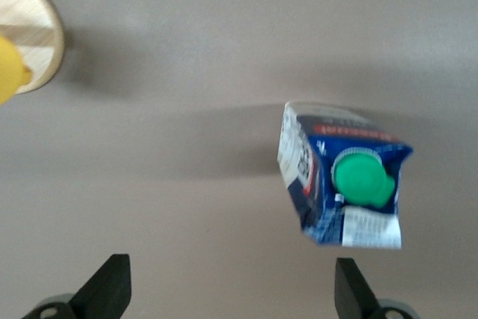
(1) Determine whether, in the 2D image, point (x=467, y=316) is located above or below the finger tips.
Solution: Below.
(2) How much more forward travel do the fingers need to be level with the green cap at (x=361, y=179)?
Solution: About 0.060 m.
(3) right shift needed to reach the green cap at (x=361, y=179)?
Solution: Yes.
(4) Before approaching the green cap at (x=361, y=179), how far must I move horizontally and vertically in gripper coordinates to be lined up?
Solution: Right by 0.078 m; up by 0.035 m.
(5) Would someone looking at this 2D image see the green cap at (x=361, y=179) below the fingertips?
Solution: No.
